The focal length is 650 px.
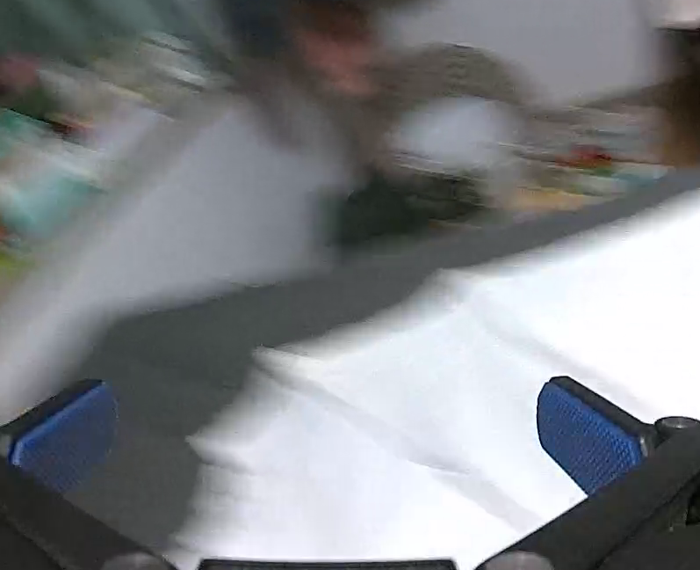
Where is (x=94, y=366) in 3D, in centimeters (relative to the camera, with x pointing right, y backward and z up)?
(-37.2, -90.3, -12.4)

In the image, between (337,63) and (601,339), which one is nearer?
(601,339)

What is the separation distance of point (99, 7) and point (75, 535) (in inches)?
57.95

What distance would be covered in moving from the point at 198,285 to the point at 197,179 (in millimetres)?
232

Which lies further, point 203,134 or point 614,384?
point 203,134

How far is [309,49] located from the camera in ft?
4.652

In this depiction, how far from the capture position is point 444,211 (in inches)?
59.89

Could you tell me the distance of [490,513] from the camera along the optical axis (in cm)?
42.4

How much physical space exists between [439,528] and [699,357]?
221 mm

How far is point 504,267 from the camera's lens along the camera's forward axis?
629 mm

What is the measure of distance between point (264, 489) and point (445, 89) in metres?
1.407

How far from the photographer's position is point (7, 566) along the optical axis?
5.4 cm

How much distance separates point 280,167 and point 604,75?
895mm

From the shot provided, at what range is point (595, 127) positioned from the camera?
150.9cm

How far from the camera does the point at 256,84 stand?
5.259 ft

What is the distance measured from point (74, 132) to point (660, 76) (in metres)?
1.461

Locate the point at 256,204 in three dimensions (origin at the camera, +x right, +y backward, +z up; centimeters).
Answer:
(-22.1, -151.8, 18.8)

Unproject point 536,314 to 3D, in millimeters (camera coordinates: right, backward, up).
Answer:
(161, -549, -27)

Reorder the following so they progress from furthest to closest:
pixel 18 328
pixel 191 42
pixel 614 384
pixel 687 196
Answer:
pixel 191 42 > pixel 18 328 > pixel 687 196 > pixel 614 384

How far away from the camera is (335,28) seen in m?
1.400

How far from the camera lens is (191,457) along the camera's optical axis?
2.083 feet

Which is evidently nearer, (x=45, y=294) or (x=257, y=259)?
(x=45, y=294)

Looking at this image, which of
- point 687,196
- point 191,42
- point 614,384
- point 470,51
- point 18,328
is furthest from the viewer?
point 470,51
